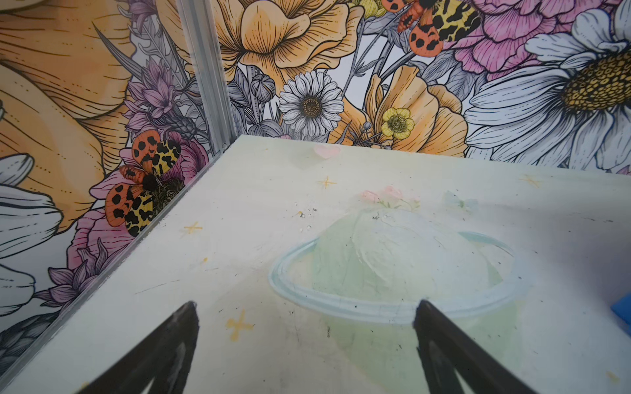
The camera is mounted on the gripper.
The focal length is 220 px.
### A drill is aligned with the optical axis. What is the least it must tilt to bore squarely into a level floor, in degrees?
50

